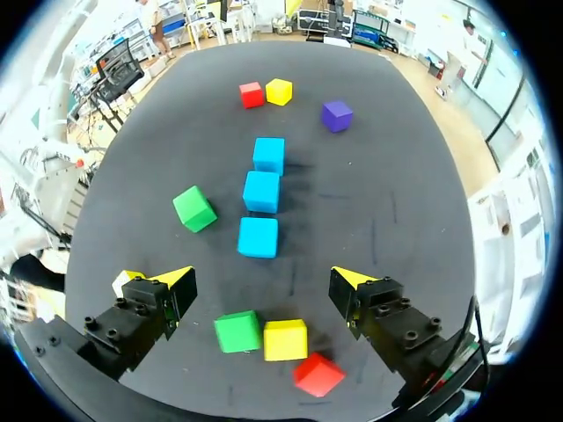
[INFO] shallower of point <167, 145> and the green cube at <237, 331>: the green cube at <237, 331>
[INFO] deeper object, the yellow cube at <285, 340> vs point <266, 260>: point <266, 260>
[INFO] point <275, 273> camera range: 16.4 cm
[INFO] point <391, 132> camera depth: 22.7 cm
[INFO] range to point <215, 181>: 20.8 cm
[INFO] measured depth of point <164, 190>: 21.0 cm
